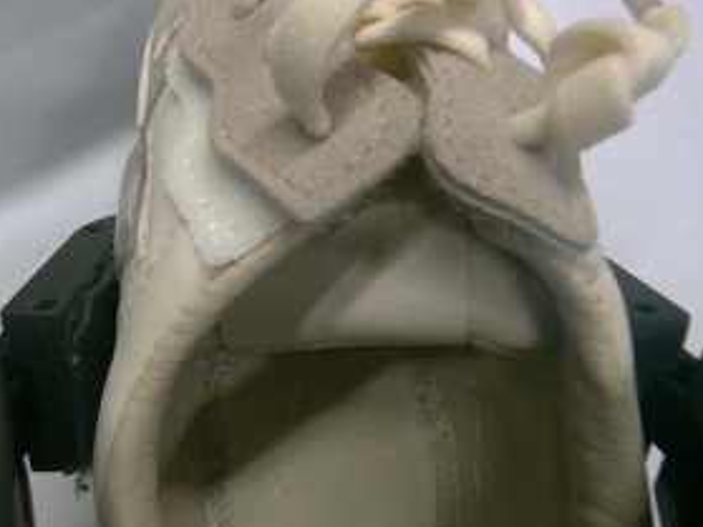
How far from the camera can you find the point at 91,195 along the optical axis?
0.393 ft

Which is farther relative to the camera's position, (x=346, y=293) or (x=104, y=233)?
(x=104, y=233)

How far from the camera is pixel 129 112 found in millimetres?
128

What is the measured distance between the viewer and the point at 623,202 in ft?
0.473

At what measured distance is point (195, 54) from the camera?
0.199ft

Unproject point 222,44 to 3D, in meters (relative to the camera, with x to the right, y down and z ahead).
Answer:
(-0.015, -0.025, 0.061)

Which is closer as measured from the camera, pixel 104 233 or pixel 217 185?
pixel 217 185

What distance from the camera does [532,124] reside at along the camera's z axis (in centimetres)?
5.0

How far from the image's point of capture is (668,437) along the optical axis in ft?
0.225

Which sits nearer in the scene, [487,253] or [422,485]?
[487,253]

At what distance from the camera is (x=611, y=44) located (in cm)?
4.6

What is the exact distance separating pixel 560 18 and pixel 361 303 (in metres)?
0.137

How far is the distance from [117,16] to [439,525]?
137 millimetres

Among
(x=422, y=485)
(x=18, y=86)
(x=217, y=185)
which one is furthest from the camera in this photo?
(x=18, y=86)

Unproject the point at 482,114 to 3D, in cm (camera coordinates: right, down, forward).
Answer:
(1.2, -1.4, 5.3)

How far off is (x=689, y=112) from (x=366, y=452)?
0.440 ft

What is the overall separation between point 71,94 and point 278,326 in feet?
0.336

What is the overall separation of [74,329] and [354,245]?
0.036 m

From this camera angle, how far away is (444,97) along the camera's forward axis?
0.053m

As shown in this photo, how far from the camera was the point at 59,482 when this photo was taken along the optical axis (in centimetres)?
8.5

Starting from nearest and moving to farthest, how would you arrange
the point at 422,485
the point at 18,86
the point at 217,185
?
1. the point at 217,185
2. the point at 422,485
3. the point at 18,86

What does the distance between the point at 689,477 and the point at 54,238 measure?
0.119 meters

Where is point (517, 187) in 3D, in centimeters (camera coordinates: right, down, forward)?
(1.4, -0.7, 5.0)
